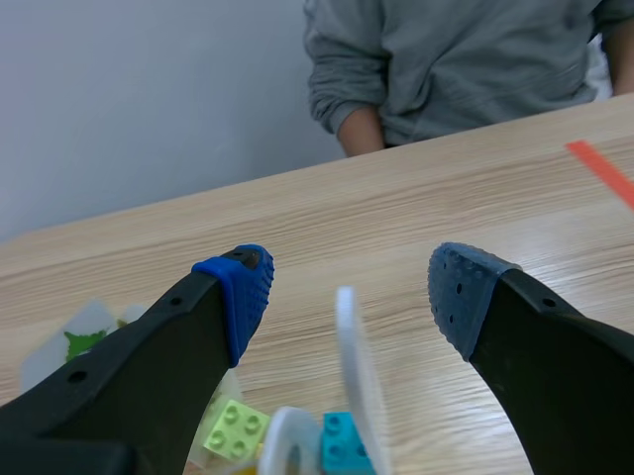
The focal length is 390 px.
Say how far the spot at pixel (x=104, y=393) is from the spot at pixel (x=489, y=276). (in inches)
3.7 inches.

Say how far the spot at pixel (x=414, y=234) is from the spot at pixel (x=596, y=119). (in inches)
10.2 inches.

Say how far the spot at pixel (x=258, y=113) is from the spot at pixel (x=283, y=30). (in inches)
5.6 inches.

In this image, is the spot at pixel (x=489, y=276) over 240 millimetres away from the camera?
No.

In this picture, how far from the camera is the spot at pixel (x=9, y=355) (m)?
0.350 metres.

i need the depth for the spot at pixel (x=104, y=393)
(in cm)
6.8 centimetres.

